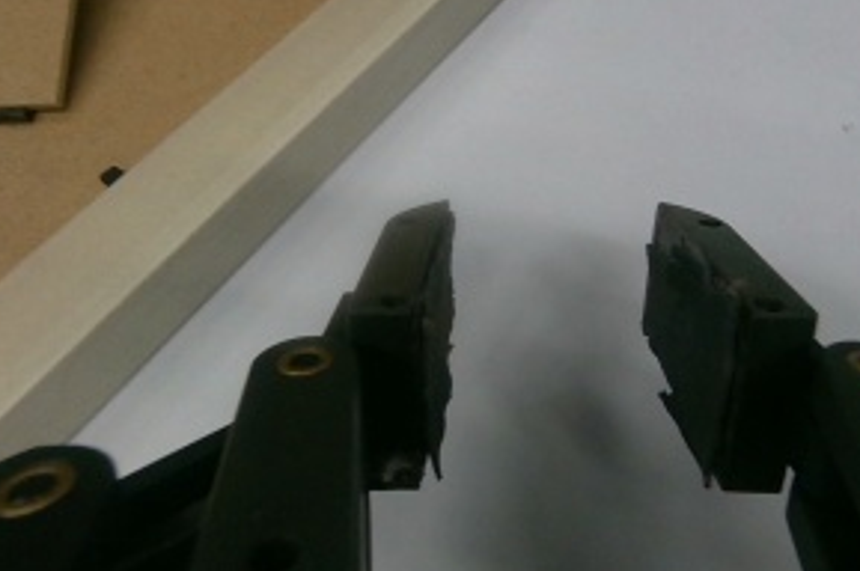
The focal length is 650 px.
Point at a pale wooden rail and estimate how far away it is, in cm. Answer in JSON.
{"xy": [230, 185], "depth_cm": 13.1}
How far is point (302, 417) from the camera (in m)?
0.060
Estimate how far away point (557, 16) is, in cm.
17.8
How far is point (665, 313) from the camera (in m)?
0.094
